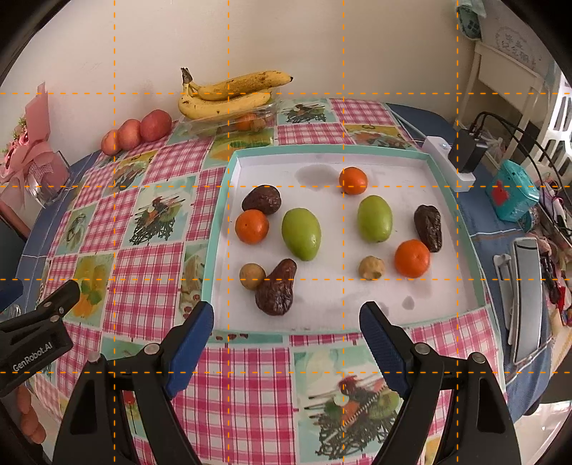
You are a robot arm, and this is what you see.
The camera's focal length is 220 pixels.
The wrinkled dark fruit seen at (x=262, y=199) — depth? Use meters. 0.230
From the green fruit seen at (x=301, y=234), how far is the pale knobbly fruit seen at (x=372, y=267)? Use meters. 0.074
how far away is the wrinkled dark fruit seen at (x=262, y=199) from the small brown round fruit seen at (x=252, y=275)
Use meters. 0.084
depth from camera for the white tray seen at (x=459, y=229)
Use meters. 0.206
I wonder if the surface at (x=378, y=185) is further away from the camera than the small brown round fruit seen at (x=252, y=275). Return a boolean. True
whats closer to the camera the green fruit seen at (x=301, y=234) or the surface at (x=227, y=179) green fruit seen at (x=301, y=234)
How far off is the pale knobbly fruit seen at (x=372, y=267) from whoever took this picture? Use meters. 0.194
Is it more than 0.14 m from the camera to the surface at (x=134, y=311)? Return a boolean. True
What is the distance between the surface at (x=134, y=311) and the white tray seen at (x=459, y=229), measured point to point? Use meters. 0.408
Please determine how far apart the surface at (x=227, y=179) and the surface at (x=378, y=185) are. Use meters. 0.196
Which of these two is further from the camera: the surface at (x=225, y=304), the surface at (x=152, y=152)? surface at (x=152, y=152)
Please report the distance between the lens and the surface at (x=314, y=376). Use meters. 0.171
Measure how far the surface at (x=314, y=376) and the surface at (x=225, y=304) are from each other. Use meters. 0.110
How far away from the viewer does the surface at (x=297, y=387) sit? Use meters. 0.166
